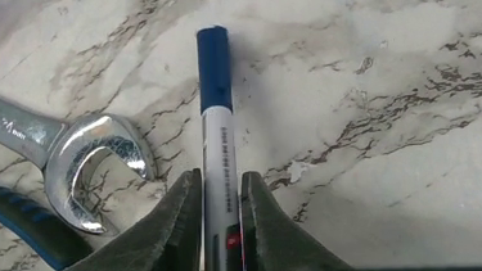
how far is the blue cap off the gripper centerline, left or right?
left by 0.4 cm
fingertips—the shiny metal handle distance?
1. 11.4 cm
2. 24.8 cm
1
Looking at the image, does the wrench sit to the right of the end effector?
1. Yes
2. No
2
